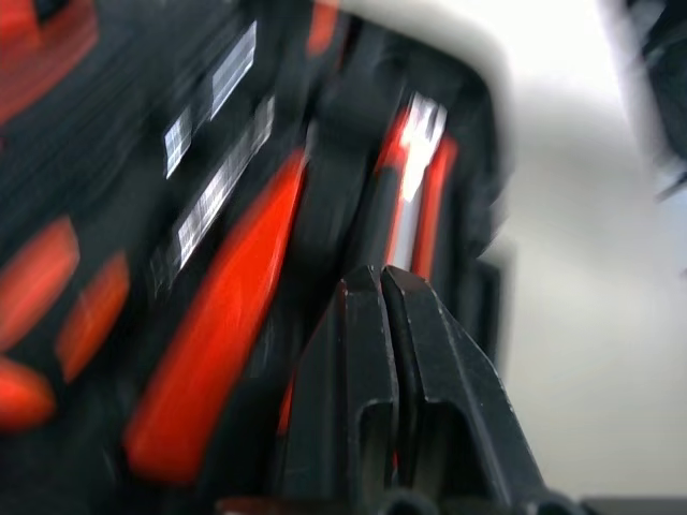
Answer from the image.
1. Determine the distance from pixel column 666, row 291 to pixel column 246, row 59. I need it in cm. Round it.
19 cm
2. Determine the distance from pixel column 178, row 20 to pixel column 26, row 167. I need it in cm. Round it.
8 cm
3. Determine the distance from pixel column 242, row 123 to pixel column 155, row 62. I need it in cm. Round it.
4 cm
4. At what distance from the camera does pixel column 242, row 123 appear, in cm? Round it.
14 cm
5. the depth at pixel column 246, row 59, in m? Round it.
0.15 m
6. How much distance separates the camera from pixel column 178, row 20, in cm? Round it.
15 cm
